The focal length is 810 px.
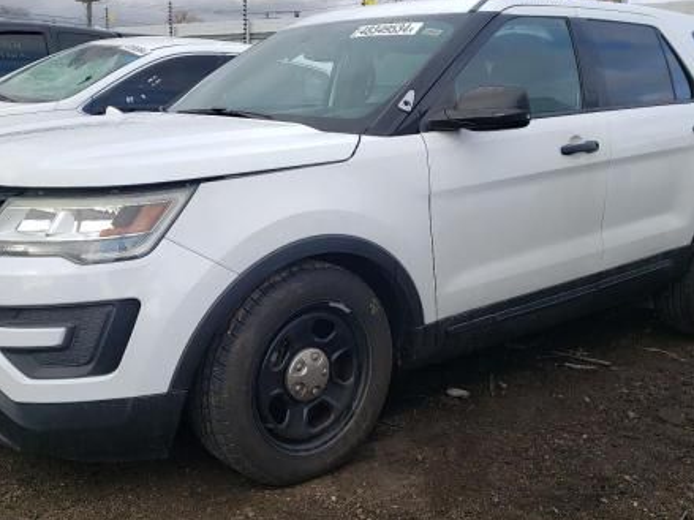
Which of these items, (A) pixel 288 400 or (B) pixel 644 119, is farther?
(B) pixel 644 119

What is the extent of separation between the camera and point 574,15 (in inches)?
154

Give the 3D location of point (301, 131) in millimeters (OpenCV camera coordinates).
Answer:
(-167, -465, 2952)

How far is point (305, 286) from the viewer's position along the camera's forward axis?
109 inches

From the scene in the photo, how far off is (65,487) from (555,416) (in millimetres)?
2056

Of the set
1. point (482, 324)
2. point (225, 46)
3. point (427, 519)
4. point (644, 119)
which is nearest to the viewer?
point (427, 519)

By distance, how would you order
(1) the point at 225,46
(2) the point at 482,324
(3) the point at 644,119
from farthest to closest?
(1) the point at 225,46, (3) the point at 644,119, (2) the point at 482,324

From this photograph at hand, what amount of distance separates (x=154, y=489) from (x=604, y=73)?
9.18 feet

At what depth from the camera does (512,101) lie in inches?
118

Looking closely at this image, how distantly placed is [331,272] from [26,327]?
1.02 m

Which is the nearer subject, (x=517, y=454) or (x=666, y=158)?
(x=517, y=454)

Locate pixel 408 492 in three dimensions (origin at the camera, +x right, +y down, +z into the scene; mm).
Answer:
(219, 828, 2907)

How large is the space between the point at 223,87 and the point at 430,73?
110 cm

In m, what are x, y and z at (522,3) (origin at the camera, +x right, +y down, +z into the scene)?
(0.78, -1.14, 3.65)

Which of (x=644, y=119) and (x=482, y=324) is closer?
(x=482, y=324)

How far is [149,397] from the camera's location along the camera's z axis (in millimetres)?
2491

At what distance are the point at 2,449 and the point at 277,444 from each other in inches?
45.1

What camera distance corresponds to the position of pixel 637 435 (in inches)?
136

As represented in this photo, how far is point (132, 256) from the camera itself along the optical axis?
2419 millimetres

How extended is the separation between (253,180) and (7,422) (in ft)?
3.52

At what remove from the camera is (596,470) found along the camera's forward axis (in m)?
3.12

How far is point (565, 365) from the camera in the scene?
14.0ft

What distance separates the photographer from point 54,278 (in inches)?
93.4
